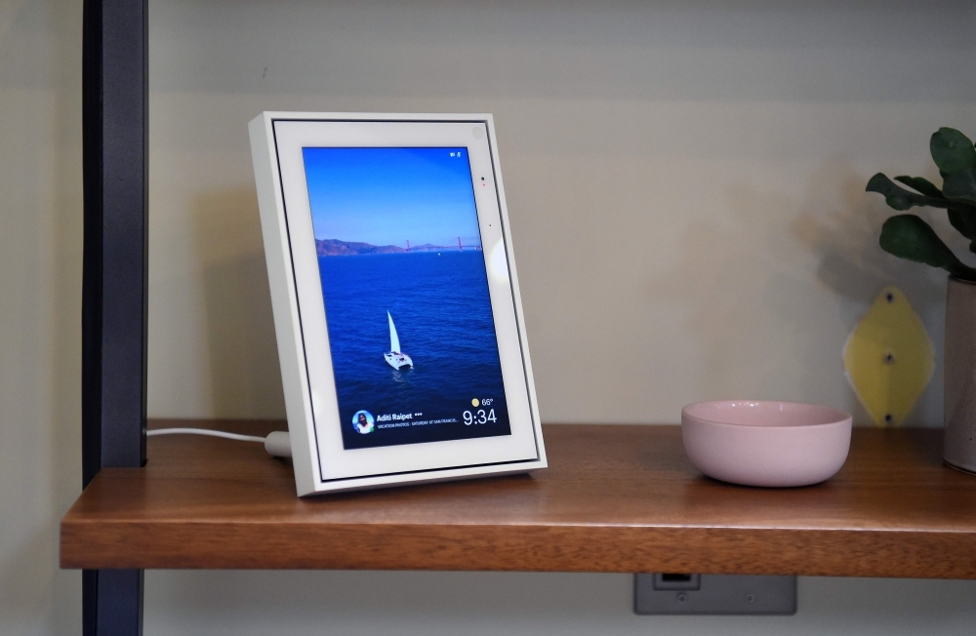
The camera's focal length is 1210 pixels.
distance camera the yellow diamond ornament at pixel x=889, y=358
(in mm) About 873 mm
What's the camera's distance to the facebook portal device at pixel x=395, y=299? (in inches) About 28.1 in
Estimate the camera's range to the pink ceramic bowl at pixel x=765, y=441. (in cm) About 68.3 cm
